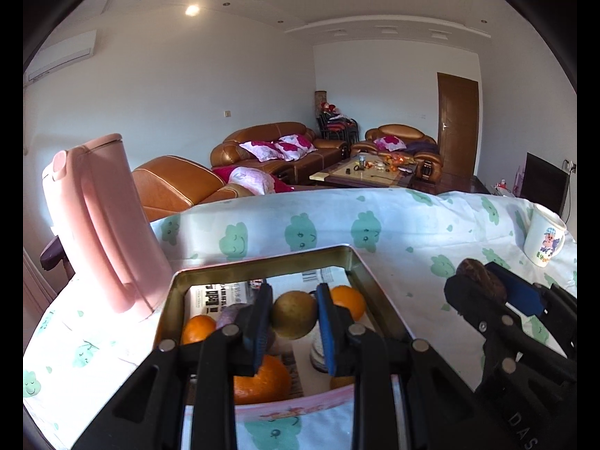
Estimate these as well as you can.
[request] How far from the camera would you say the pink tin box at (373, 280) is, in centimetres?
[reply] 18.4 centimeters
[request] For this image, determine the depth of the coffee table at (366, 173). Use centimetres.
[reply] 170.1 centimeters
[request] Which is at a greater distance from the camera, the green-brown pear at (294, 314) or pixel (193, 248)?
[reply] pixel (193, 248)
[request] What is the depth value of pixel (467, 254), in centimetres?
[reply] 25.5 centimeters
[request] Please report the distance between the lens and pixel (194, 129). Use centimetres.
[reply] 208.2 centimeters
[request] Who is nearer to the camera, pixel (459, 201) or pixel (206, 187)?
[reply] pixel (459, 201)
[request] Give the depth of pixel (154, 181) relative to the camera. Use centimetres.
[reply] 97.5 centimeters
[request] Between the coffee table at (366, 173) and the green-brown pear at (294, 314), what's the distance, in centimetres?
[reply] 181.5 centimeters
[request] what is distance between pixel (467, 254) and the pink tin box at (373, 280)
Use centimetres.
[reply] 21.8 centimeters
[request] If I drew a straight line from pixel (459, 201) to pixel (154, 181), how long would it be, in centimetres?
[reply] 130.4 centimeters
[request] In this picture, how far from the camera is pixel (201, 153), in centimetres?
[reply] 227.3 centimeters
